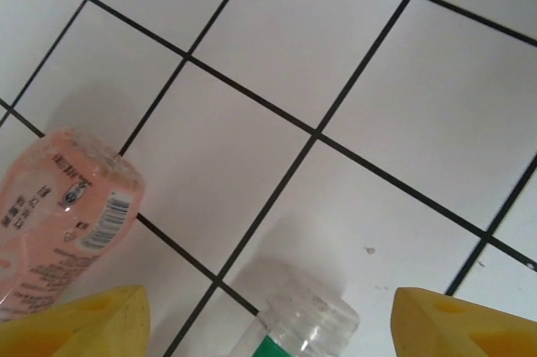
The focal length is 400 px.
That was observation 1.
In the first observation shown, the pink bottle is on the left.
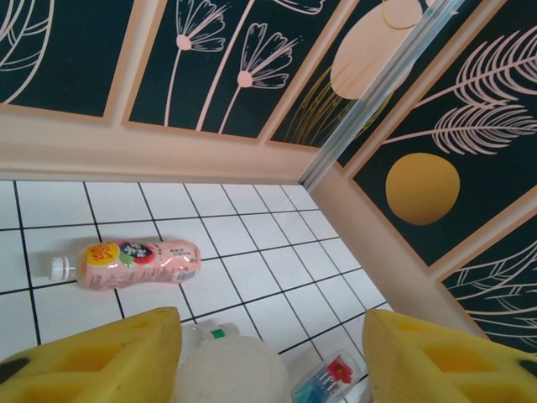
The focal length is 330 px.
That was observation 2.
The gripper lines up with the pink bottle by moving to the left.
